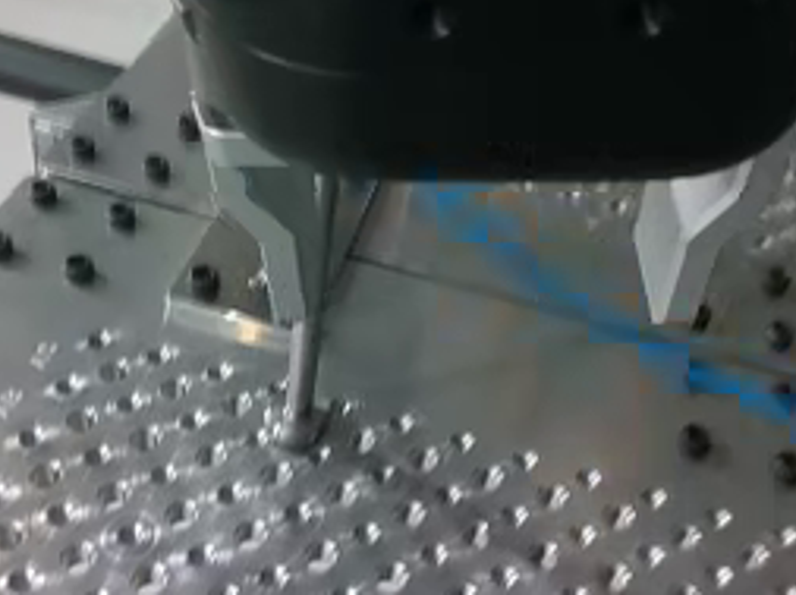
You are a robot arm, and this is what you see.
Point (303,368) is 3.1 cm above the table.
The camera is 24.1 cm above the table.
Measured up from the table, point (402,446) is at 0.0 cm.
